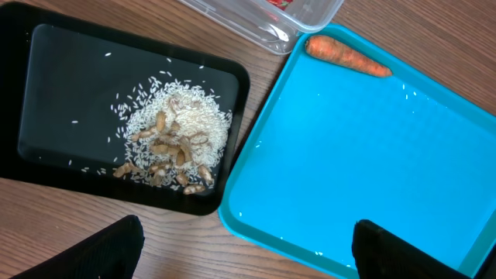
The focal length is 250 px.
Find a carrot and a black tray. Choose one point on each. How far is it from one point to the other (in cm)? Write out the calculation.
Carrot: at (346, 57), depth ≈ 30.5 cm
Black tray: at (46, 116), depth ≈ 30.4 cm
Gap across the image ≈ 37.2 cm
Depth gap = 30.5 − 30.4 = 0.1 cm
Distance = √(gap across the image² + depth gap²) = √(37.2² + 0.1²) = 37.2 cm
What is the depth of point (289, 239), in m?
0.36
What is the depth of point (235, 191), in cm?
34.2
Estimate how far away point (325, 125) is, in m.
0.34
